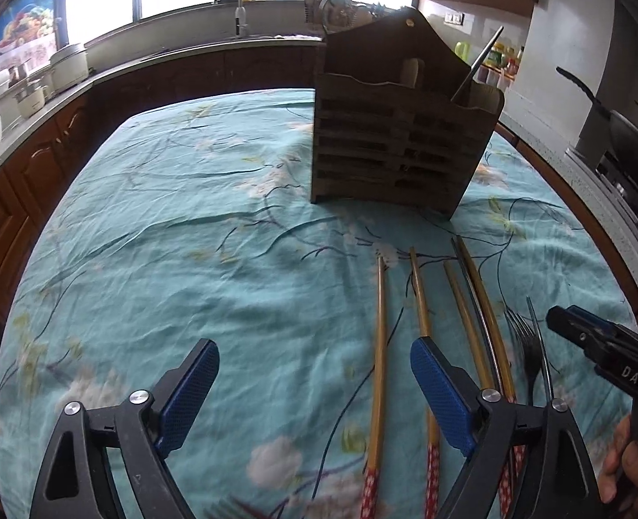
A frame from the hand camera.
camera to the surface at (x=273, y=233) distance pls
(in millimetres) No need to be exact. Return JSON.
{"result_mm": 206}
closest to cam between the surface at (x=278, y=449) and the surface at (x=77, y=252)? Return JSON.
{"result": "surface at (x=278, y=449)"}
Depth to the surface at (x=451, y=438), please. (in millimetres) No need to be exact. Return JSON.
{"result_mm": 65}
Which is the more faraway one, the surface at (x=418, y=321) or the surface at (x=480, y=232)? Return JSON.
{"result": "surface at (x=480, y=232)"}
